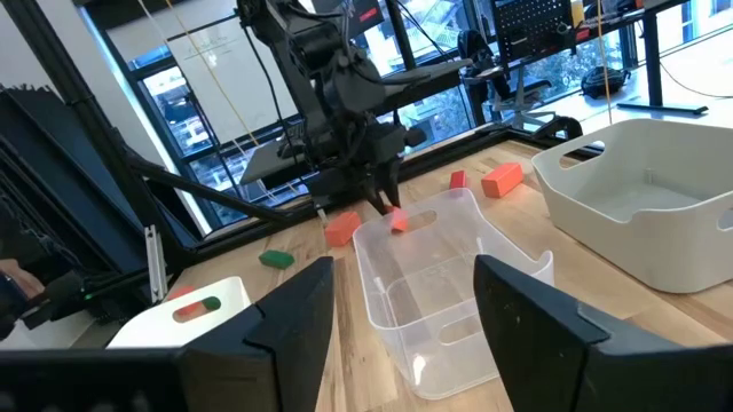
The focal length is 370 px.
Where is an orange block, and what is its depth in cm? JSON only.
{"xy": [505, 177], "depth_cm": 54.9}
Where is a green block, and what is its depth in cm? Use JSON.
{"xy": [278, 259], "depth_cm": 59.8}
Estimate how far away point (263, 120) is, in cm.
339.8
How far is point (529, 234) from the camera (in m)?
0.437
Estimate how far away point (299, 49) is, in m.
0.484
